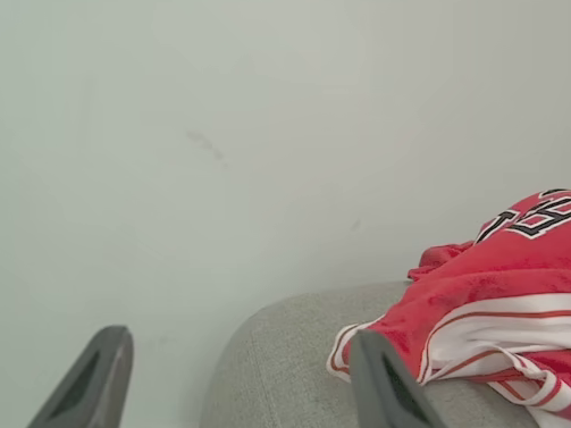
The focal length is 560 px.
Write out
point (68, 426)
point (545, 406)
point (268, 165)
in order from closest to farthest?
point (68, 426)
point (545, 406)
point (268, 165)

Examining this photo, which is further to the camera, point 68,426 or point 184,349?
point 184,349

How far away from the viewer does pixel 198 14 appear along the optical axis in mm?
509

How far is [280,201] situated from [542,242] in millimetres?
292

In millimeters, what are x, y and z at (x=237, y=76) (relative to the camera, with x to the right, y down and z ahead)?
(-46, -124, 533)

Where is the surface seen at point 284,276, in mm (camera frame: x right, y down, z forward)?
(-3, 69, 612)

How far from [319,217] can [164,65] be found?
0.705 feet

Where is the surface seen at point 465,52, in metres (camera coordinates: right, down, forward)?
(0.171, -0.152, 0.571)

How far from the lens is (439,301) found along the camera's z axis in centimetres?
30.5

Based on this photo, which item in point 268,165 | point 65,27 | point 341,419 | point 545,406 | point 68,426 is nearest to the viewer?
point 68,426

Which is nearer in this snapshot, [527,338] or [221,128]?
[527,338]

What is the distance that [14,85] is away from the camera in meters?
0.49

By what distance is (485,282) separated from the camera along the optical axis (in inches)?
12.09

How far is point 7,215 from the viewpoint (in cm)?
52.5

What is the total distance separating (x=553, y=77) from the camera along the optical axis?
59.7cm

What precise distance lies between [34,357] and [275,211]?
12.28 inches

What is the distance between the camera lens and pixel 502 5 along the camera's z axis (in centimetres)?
56.2

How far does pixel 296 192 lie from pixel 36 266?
27.8 centimetres

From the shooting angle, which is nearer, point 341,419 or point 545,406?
point 545,406

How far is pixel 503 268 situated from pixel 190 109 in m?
0.33

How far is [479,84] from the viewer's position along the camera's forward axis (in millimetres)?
585

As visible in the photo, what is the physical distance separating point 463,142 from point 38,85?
418 millimetres

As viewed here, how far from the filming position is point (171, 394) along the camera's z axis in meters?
0.64
